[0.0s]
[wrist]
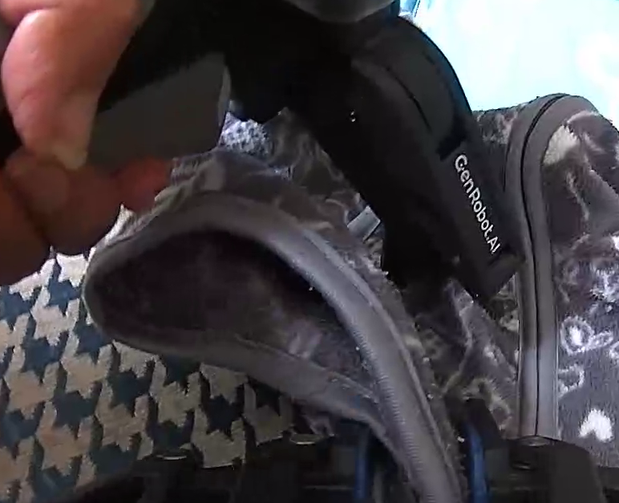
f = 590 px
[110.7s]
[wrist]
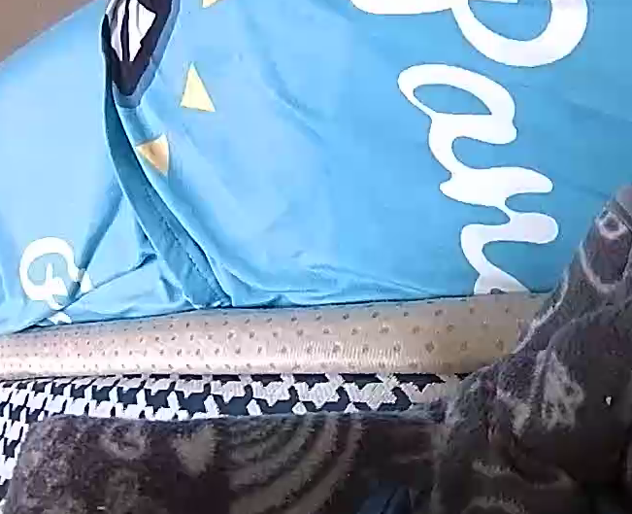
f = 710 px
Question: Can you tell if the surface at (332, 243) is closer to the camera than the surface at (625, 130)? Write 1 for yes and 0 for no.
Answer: 0

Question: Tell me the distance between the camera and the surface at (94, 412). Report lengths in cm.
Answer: 33.2 cm or so.

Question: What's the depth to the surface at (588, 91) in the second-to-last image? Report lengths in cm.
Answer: I'd say 35.9 cm.

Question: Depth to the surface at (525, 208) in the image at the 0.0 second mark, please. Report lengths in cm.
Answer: Its depth is about 17.9 cm.

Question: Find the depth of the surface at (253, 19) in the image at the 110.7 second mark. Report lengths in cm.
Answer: I'd estimate 27.3 cm.

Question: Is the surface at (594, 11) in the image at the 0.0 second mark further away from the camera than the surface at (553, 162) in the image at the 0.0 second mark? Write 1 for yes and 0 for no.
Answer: 1

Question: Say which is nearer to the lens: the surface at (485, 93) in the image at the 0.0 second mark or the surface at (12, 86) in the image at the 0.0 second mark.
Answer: The surface at (12, 86) in the image at the 0.0 second mark.

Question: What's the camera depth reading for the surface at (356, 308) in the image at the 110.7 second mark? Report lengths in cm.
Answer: I'd estimate 27.4 cm.

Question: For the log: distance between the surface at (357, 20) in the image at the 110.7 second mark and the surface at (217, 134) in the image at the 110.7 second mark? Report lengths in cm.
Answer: About 8.2 cm, straight-line.

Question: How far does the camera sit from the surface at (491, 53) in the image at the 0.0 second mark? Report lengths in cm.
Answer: Around 39.7 cm.

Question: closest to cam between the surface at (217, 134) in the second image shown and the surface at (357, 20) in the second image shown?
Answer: The surface at (357, 20) in the second image shown is the nearer one.

